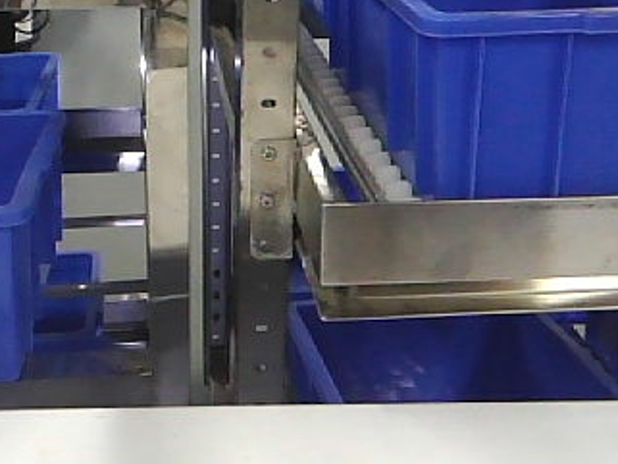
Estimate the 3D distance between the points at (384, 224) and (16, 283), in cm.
34.4
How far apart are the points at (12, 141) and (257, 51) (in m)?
0.45
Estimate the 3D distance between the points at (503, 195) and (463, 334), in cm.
69.7
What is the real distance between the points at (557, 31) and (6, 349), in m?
0.55
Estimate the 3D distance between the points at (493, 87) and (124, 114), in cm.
95.7
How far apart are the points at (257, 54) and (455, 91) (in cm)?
17.7
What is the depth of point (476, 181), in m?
0.74
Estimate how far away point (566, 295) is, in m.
0.80
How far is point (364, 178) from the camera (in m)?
0.88
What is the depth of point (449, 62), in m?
0.71
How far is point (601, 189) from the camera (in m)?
0.76
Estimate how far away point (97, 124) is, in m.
1.61
